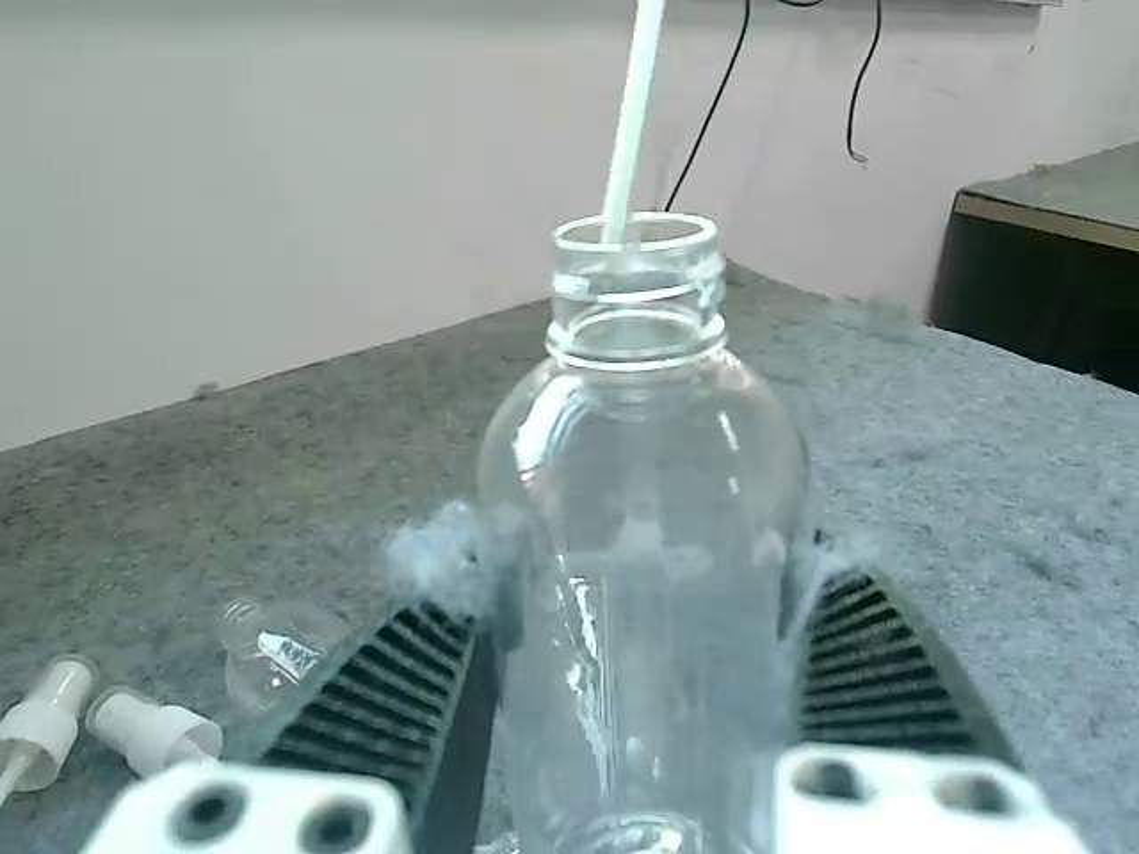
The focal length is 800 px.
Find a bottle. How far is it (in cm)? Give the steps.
Pixel: (274, 641)
Edge pixels: (227, 679), (305, 603)
Size in the image = √((305 - 227)² + (679 - 603)²) = 109 px
True size ≈ 4.1 cm
Depth = focal length · true size / size in the image = 800 · 4.1 / 109 = 30.1 cm
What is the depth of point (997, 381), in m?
0.543
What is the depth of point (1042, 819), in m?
0.072
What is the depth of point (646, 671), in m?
0.113
